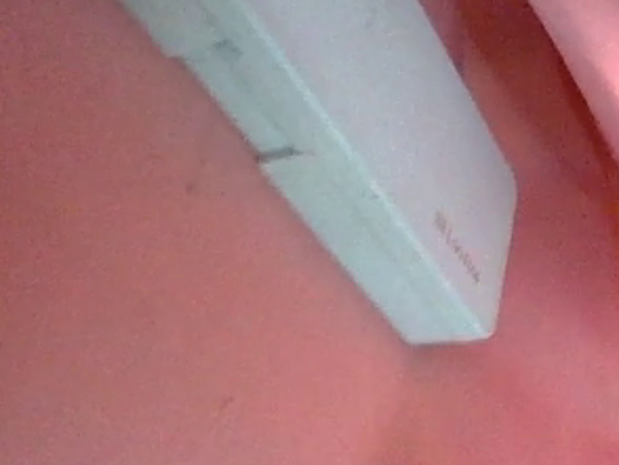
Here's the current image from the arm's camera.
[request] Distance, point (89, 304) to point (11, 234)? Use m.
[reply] ~0.018 meters
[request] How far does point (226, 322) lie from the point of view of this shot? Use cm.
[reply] ~17.5 centimeters
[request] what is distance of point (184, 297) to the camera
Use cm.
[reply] ~16.6 centimeters
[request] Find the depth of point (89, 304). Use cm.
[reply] ~15.0 centimeters
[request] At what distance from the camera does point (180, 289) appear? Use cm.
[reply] ~16.6 centimeters
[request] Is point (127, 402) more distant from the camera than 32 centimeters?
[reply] no
